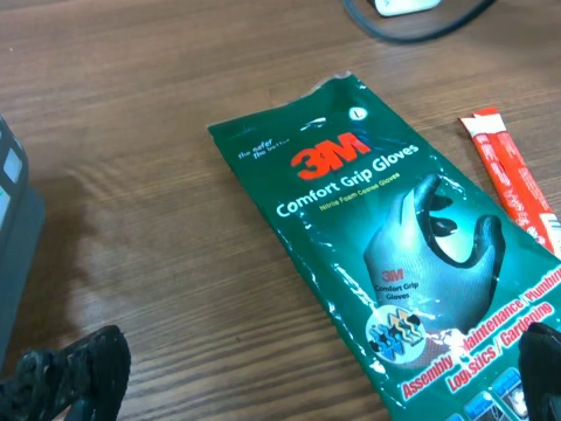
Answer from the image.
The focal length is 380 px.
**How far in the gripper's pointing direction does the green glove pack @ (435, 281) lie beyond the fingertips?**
10.6cm

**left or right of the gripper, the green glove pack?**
right

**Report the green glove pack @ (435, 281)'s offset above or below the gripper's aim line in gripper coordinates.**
down by 5.9cm

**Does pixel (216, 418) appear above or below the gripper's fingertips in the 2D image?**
below

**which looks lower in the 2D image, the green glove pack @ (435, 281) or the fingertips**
the fingertips

